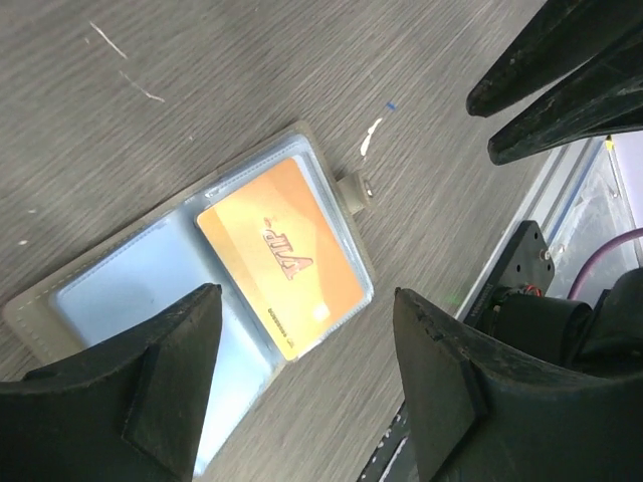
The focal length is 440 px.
Estimate depth: the spot at pixel (483,462). Measure in centimeters. Leave out the unit. 7.1
The spot at pixel (34,65) is how far from the camera (centimeters)? Leave out the unit. 15.6
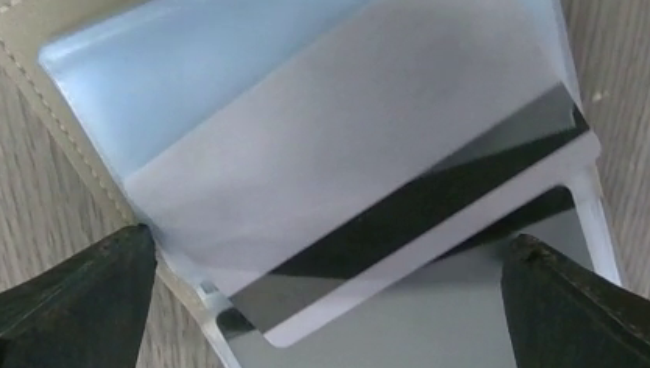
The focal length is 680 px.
Estimate depth: the spot at pixel (287,334). Measure in centimeters. Leave out the unit. 15.7
The spot at pixel (296,268) is how far from the camera (centimeters)? Leave out the unit. 14.9
